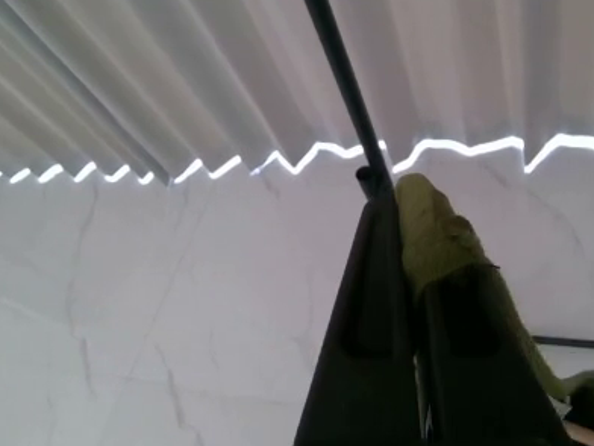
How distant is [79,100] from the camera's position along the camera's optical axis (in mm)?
1737

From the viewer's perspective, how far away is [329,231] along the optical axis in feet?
5.084

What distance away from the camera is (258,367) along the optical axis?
138.7 centimetres

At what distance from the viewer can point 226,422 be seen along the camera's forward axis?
4.383 feet

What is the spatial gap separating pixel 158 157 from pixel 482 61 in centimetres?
120.7

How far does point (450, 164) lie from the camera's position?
151.0 cm

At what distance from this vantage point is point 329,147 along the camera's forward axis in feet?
5.616

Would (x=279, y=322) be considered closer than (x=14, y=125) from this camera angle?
Yes

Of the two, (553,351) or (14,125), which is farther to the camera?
(14,125)

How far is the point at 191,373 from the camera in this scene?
4.768 ft

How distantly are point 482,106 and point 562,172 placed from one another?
0.992ft

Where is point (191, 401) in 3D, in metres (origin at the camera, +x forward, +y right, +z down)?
(1.409, -0.283, 0.491)

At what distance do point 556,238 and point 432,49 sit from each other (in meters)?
0.606

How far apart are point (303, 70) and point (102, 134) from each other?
0.847 meters

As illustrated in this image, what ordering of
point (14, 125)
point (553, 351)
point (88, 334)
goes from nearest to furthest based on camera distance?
point (553, 351) < point (88, 334) < point (14, 125)

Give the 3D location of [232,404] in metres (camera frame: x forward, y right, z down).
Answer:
(1.359, -0.166, 0.486)

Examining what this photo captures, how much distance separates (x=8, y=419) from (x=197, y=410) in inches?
23.34

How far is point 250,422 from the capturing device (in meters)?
1.314

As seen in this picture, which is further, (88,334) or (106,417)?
(88,334)

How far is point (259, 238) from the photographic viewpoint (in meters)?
1.637

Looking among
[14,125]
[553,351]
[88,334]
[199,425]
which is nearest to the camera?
[553,351]

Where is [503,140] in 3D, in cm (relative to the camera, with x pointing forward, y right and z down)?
(143.6, 63.3, -25.3)

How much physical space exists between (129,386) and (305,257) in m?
0.628
